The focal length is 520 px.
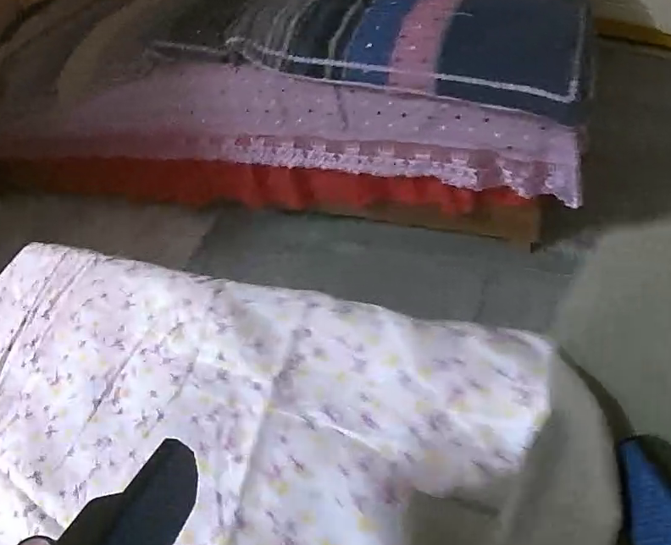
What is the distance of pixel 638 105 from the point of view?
1.472 metres

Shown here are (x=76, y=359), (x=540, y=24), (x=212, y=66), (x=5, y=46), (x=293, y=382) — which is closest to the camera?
(x=293, y=382)

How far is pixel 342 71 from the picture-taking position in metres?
0.908

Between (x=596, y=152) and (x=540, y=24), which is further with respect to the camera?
(x=596, y=152)

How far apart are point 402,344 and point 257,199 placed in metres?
1.144

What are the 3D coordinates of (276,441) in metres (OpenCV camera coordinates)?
(-0.020, 0.054, 0.163)

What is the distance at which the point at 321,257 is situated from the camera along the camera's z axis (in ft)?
3.990

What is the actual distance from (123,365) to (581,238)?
1.145m

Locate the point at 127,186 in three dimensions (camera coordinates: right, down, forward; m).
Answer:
(-0.607, -0.252, 1.428)

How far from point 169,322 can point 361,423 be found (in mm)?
94

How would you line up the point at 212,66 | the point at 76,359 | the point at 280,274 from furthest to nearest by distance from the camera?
1. the point at 280,274
2. the point at 212,66
3. the point at 76,359

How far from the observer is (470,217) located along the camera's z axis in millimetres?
1096

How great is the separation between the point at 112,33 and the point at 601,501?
1.499 meters

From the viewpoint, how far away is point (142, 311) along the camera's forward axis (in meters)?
0.217

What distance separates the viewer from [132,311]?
0.218 metres

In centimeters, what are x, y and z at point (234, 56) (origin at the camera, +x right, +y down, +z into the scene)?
(-21.3, -43.7, 98.8)

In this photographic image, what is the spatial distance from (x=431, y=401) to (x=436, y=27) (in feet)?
2.807

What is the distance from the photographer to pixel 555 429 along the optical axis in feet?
0.352

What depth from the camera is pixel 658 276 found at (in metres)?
0.110

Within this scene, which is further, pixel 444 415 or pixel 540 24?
pixel 540 24

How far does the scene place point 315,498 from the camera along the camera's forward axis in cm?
14.7

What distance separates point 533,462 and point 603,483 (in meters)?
0.017

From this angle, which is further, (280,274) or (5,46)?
(5,46)
